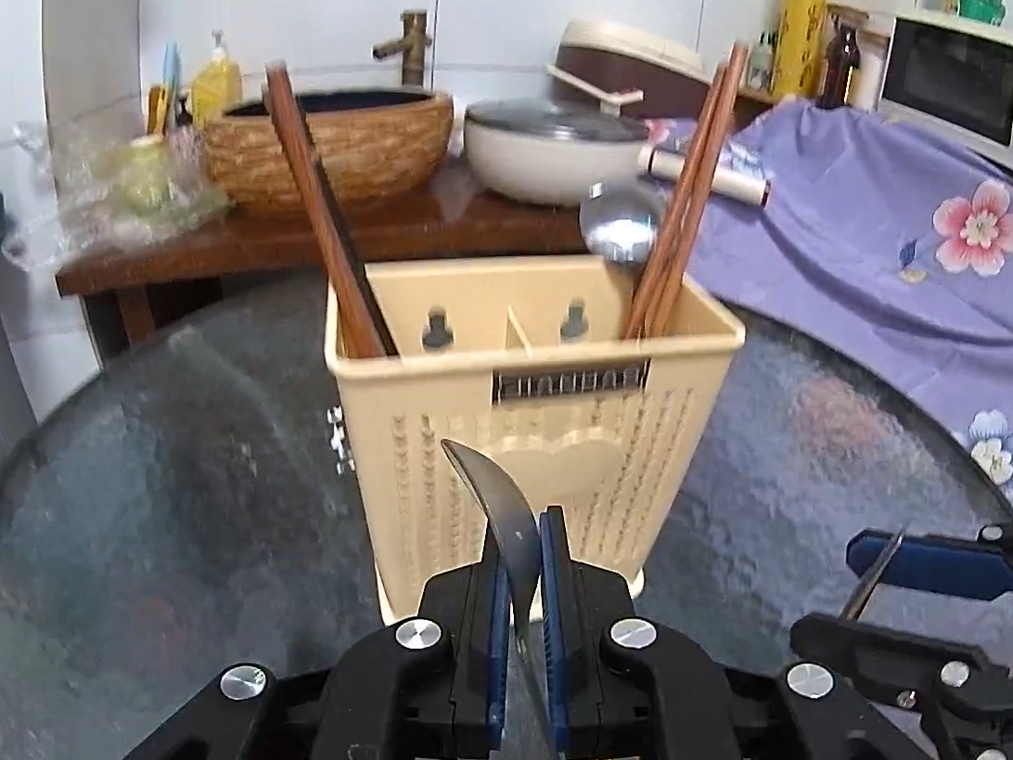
[INFO] spatial distance the spoon at (620, 219) to the purple flowered cloth at (866, 264): 670 mm
[INFO] the spoon at (620, 219) real width: 36 mm
[INFO] lens-to-microwave at (975, 93) distance: 664 mm
